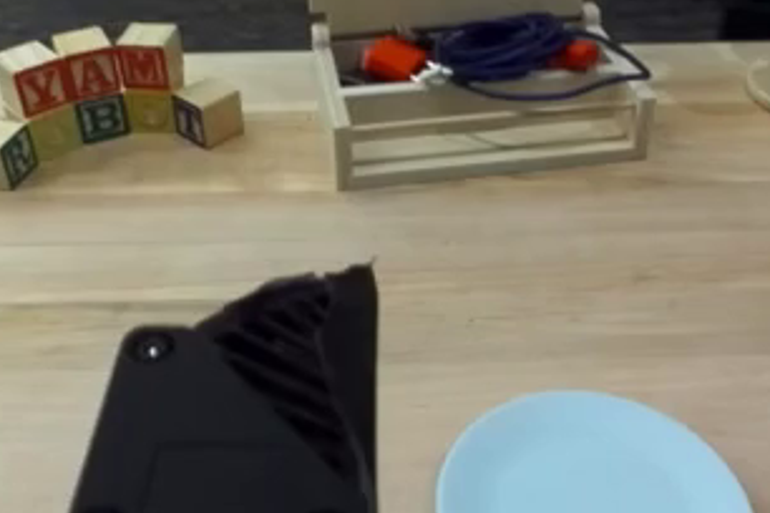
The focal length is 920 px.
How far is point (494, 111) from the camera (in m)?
0.526
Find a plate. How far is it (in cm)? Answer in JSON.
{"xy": [577, 466], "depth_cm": 35.7}
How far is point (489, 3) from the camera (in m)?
0.583
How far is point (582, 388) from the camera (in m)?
0.395
